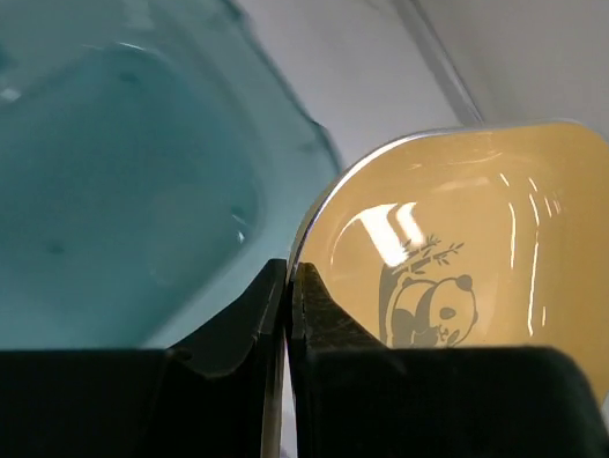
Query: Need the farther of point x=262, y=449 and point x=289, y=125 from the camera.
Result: Point x=289, y=125 is the farther one.
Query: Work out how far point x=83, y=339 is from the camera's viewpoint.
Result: Approximately 33.1 centimeters.
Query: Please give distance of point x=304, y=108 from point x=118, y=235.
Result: roughly 18.7 centimeters
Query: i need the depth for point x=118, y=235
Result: Looks like 33.8 centimeters.
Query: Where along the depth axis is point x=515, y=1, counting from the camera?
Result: Point x=515, y=1 sits about 35.1 centimeters away.
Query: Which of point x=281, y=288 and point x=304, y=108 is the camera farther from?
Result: Point x=304, y=108.
